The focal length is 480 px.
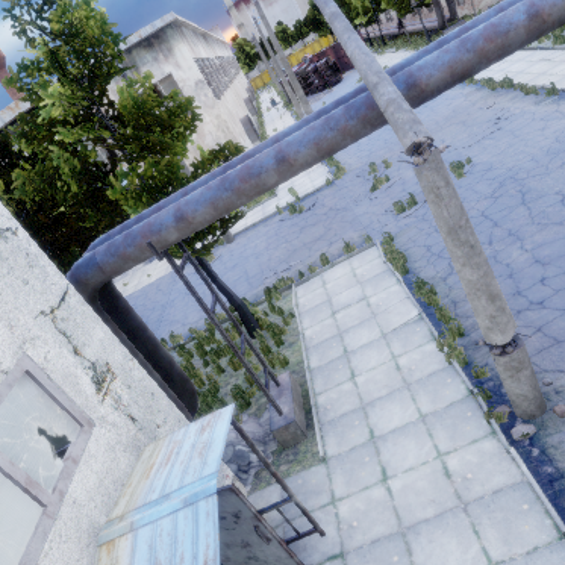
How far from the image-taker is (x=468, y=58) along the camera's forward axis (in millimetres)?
7199

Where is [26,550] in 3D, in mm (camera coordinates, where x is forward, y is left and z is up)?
(4638, 2505, -2637)

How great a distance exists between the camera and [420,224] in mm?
15478

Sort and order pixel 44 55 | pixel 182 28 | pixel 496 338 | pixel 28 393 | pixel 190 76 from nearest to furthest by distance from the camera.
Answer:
1. pixel 496 338
2. pixel 44 55
3. pixel 28 393
4. pixel 190 76
5. pixel 182 28

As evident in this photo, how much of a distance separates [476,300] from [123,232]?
575 centimetres

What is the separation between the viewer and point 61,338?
6704 mm

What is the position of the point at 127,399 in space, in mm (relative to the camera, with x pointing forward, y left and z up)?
(7416, 2374, -1817)

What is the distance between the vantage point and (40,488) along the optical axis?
5134 millimetres

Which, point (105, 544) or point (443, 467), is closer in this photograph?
point (105, 544)

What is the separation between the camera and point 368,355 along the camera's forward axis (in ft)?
36.8

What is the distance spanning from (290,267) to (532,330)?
392 inches

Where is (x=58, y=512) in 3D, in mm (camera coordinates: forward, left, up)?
(5139, 2421, -2502)

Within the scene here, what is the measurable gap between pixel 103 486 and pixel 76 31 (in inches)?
373

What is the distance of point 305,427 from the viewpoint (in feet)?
33.1

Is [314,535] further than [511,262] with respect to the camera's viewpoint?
No

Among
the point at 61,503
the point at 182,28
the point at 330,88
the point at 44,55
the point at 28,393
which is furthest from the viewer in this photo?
the point at 330,88

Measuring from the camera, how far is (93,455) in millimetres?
6082

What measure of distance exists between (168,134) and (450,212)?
833cm

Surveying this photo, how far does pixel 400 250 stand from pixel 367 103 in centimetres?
784

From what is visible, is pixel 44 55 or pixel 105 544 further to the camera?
pixel 44 55

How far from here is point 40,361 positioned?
6090 mm

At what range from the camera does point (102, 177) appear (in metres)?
12.5

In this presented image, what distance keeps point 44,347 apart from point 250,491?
17.1 ft
